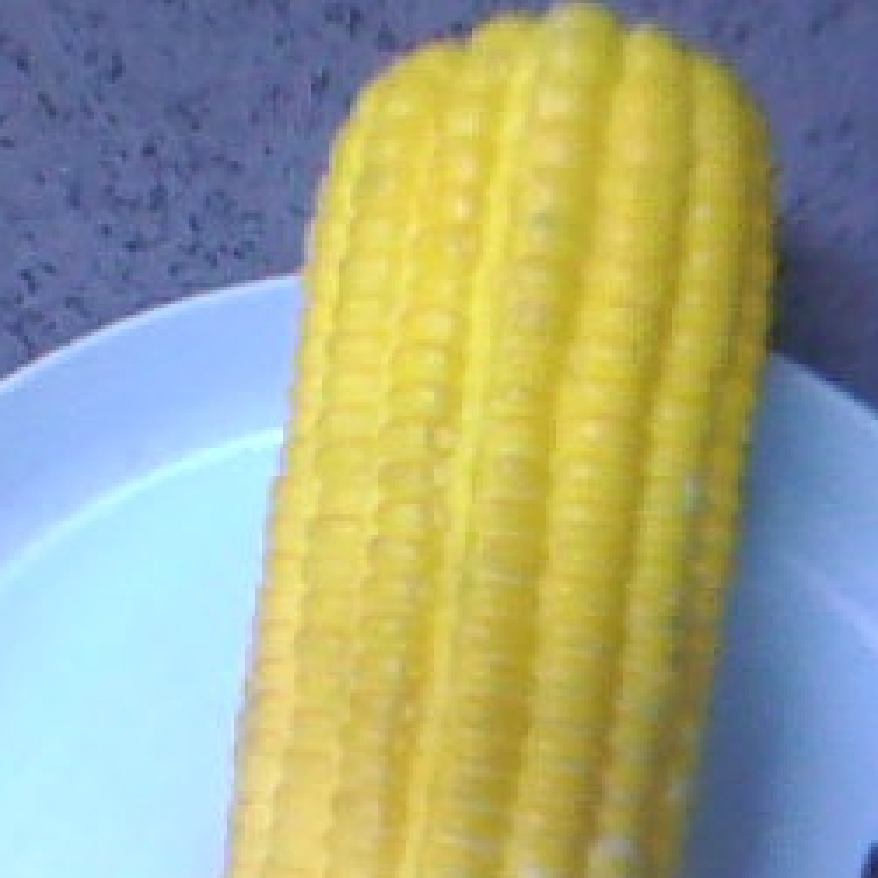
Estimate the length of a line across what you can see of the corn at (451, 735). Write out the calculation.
True span: about 4.6 cm
Opposite edges: (247, 706), (690, 771)
Apparent span = sqrt((690 - 247)^2 + (771 - 706)^2) = 448 px
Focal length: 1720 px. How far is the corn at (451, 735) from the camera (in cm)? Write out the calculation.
Depth = focal length * true span / apparent span = 1720 * 4.6 / 448 = 17.7 cm
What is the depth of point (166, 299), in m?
0.253
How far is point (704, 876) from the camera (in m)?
0.210
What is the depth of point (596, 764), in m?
0.167
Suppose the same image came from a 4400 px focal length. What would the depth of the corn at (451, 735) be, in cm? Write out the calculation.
Depth = focal length * true span / apparent span = 4400 * 4.6 / 448 = 45.2 cm
